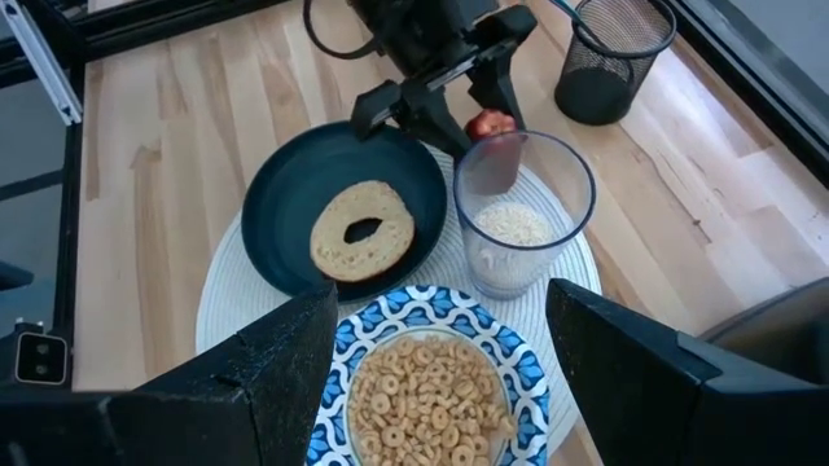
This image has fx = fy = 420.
Q: the bagel, width
Answer in a sentence.
A: The bagel is approximately 3.9in in width.
